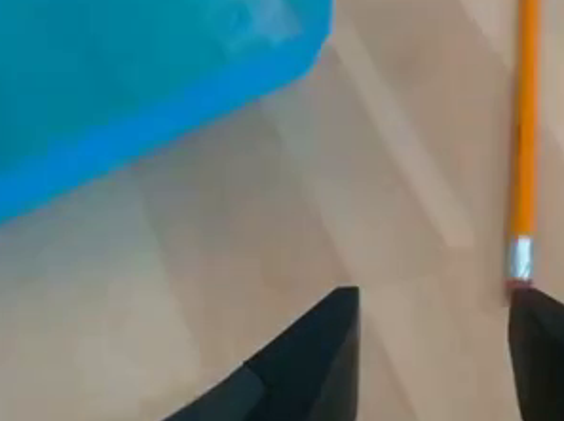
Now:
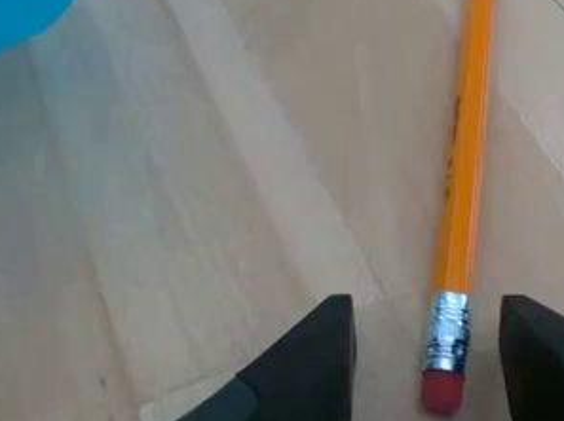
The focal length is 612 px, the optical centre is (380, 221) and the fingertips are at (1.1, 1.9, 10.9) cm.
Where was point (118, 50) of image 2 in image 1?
[315, 94]
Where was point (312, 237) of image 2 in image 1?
[436, 204]
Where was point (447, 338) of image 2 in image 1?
[521, 263]
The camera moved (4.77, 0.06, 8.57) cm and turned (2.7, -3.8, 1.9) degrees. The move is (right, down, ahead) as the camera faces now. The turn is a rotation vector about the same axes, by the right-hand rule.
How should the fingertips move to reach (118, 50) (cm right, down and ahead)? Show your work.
Match in image 1: (315, 94)
Lens distortion: small
Without the rotation = (315, 94) rotated by (-2.7, 3.8, -1.9) degrees = (353, 126)
Disparity in x = 353 − 118 = 235 px
Pixels from centre = 353 − 380 = -27 px
Depth = (focal length × move right − pixels from centre × move ahead) / disparity = (612 × 4.77 − (-27) × 8.57) / 235 = (2919.24 − (-231.39)) / 235 = 3150.63 / 235 = 13.4 cm
Right of the camera = (x − centre x) × depth / focal length = (118 − 380) × 13.4 / 612 = -5.7 cm
Down from the camera = (y − centre y) × depth / focal length = (50 − 221) × 13.4 / 612 = -3.7 cm
From the fingertips = (right, down, depth) − fingertips = (-5.7, -3.7, 13.4) − (1.1, 1.9, 10.9) = (-6.8, -5.6, 2.5) cm
Would closing now pinch that exact spot? no
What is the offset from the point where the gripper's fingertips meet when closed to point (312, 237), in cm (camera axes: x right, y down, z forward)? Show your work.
Match in image 1: (436, 204)
Lens distortion: small
Without the rotation = (436, 204) rotated by (-2.7, 3.8, -1.9) degrees = (477, 230)
Disparity in x = 477 − 312 = 165 px
Pixels from centre = 477 − 380 = 97 px
Depth = (focal length × move right − pixels from centre × move ahead) / disparity = (612 × 4.77 − 97 × 8.57) / 165 = (2919.24 − 831.29) / 165 = 2087.95 / 165 = 12.7 cm
Right of the camera = (x − centre x) × depth / focal length = (312 − 380) × 12.7 / 612 = -1.4 cm
Down from the camera = (y − centre y) × depth / focal length = (237 − 221) × 12.7 / 612 = 0.3 cm
From the fingertips = (right, down, depth) − fingertips = (-1.4, 0.3, 12.7) − (1.1, 1.9, 10.9) = (-2.5, -1.6, 1.8) cm
Would closing now pinch that exact spot? no
